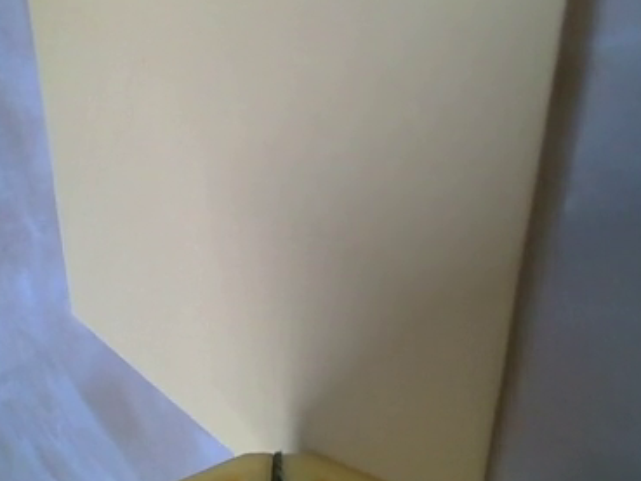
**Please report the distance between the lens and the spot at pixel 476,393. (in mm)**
69

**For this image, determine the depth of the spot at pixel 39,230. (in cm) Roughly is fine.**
14

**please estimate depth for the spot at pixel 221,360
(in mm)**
104

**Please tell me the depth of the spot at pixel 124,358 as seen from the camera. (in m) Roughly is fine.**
0.13

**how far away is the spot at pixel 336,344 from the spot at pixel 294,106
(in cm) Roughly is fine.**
3

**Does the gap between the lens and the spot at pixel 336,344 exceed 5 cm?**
yep

